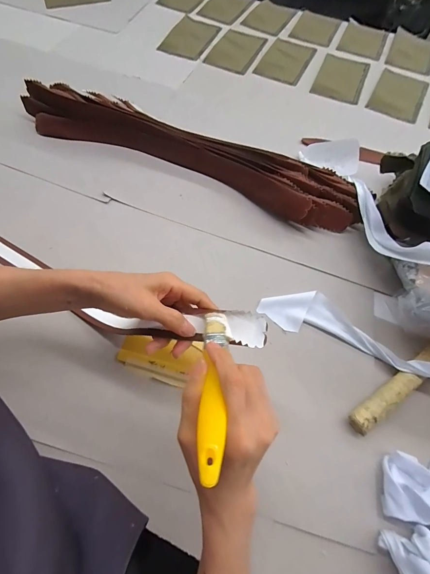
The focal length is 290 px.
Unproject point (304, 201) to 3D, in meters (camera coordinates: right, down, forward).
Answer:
(0.144, -0.139, 0.485)

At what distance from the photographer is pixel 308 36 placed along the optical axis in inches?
31.60

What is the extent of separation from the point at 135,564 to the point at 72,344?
12.75 inches

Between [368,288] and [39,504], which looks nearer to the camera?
[39,504]

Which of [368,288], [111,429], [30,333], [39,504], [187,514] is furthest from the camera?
[368,288]

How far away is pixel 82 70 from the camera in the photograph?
0.673 metres

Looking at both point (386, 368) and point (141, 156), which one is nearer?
point (386, 368)

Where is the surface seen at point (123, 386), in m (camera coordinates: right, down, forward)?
(-0.122, 0.131, 0.380)

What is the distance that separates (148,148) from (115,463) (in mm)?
540

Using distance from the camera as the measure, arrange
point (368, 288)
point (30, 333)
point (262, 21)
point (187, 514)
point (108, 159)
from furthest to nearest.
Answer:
point (262, 21) → point (108, 159) → point (368, 288) → point (30, 333) → point (187, 514)

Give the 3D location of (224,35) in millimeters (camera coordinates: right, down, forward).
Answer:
(22, -672, 779)

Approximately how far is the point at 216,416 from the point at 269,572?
0.236m

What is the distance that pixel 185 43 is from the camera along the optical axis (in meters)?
0.747

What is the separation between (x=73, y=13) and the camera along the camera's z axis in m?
0.802

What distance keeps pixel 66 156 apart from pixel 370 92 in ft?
2.324

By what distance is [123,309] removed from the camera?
289 millimetres

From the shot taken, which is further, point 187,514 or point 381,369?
point 381,369

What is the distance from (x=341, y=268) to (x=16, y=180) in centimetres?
60.2

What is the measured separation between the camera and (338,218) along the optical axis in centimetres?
51.3

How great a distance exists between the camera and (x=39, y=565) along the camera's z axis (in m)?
0.211

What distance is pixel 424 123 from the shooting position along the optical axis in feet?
2.216

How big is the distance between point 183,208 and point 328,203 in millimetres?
250

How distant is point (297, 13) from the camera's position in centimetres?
84.0
